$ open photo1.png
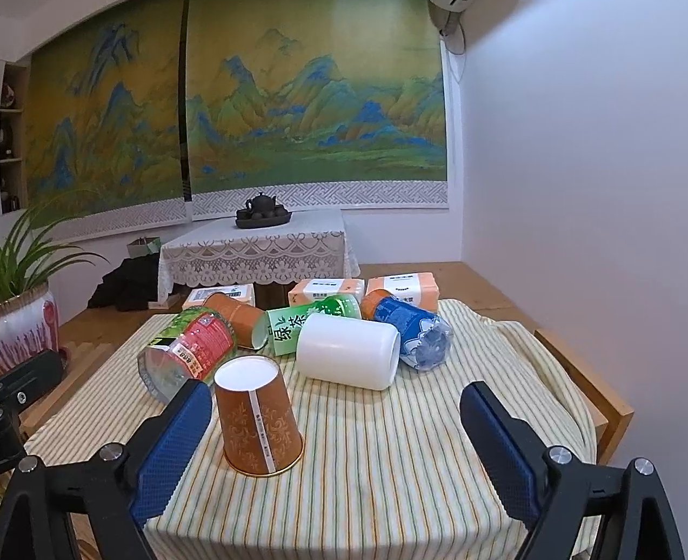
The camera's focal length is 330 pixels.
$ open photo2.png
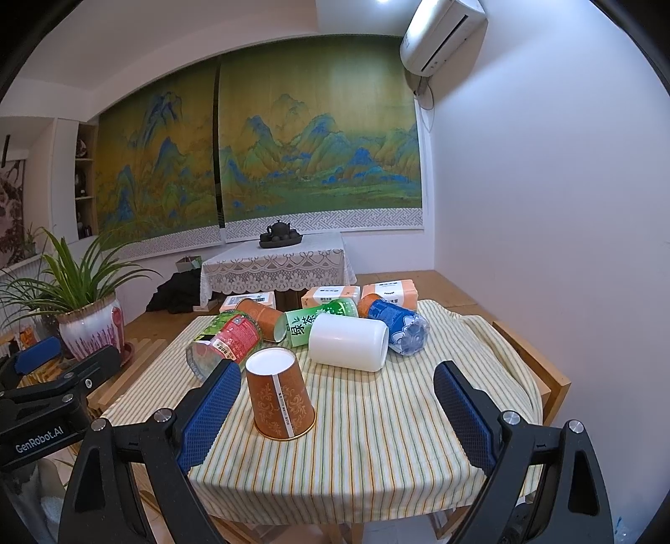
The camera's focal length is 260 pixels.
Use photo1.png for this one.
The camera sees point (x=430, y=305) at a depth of 49 centimeters.
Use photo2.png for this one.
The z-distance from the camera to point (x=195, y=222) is 174 centimeters.
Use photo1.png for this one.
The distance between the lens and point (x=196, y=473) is 23 centimeters.
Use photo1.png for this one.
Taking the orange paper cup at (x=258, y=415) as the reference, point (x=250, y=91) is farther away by 136 centimeters.
